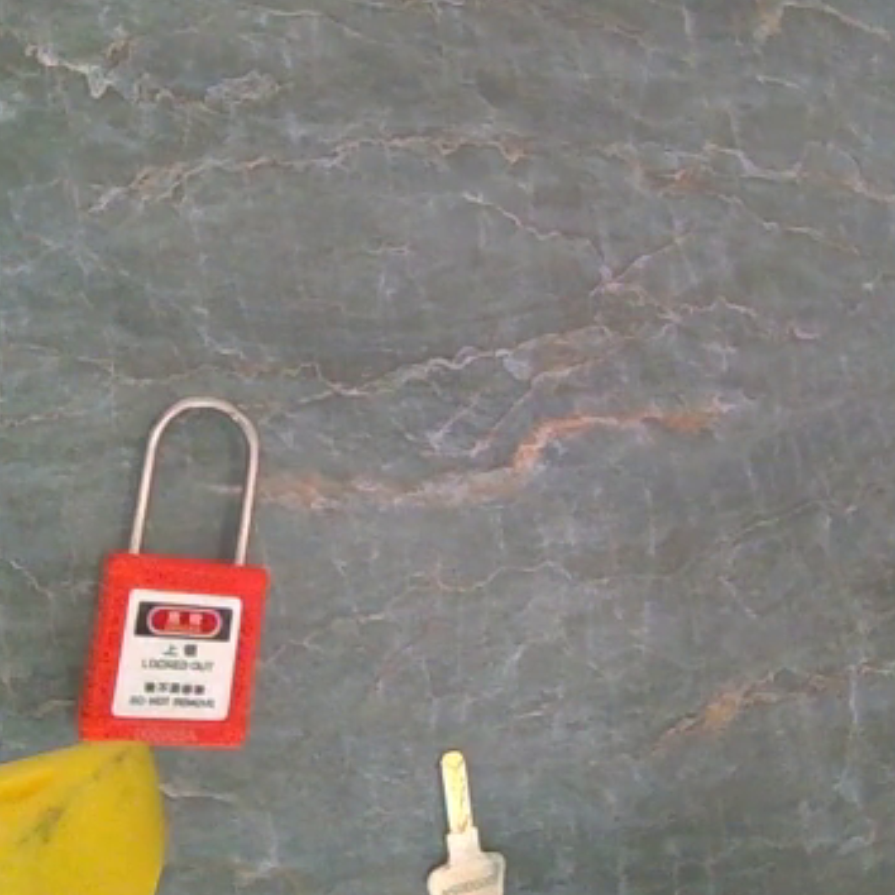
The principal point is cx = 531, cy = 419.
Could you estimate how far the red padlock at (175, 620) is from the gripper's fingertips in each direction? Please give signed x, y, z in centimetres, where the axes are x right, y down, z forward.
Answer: (-8.9, 1.5, 15.0)
